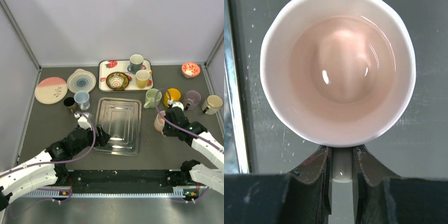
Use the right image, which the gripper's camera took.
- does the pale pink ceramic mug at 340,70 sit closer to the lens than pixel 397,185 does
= no
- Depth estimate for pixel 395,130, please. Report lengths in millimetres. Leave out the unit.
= 205
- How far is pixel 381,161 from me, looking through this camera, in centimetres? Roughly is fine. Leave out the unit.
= 22
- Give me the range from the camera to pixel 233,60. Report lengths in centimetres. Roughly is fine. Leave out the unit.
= 20
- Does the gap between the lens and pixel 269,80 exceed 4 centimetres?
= yes
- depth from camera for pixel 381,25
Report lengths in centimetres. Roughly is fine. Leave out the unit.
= 10
